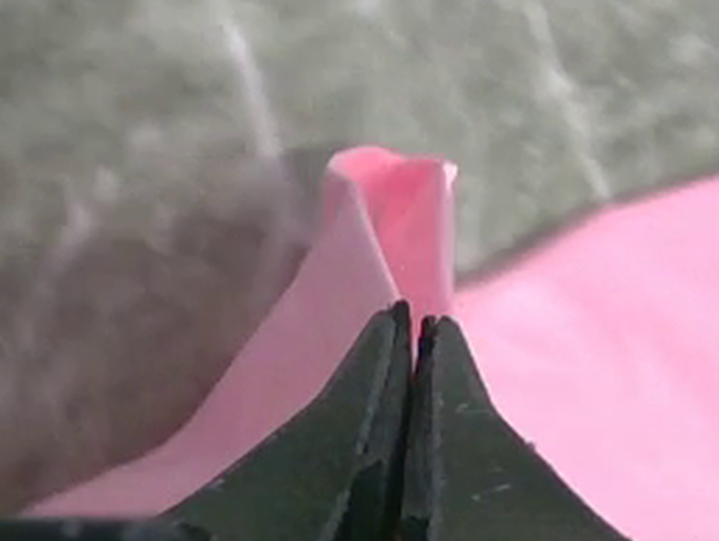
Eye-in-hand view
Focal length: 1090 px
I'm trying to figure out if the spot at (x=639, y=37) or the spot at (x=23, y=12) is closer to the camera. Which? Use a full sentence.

Comparing how far the spot at (x=639, y=37) and the spot at (x=23, y=12) are from the camera, the nearer is the spot at (x=23, y=12).

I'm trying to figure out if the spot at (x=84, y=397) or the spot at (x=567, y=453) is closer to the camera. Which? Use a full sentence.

Comparing how far the spot at (x=84, y=397) and the spot at (x=567, y=453) are from the camera, the nearer is the spot at (x=84, y=397).

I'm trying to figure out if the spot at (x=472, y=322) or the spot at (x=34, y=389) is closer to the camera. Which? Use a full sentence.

Comparing how far the spot at (x=472, y=322) and the spot at (x=34, y=389) are from the camera, the nearer is the spot at (x=34, y=389).

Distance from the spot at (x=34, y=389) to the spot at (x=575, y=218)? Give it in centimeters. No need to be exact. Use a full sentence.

Taking depth into account, the spot at (x=575, y=218) and the spot at (x=34, y=389) are 18 cm apart.

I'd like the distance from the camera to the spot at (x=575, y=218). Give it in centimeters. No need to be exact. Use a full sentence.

The spot at (x=575, y=218) is at a depth of 36 cm.

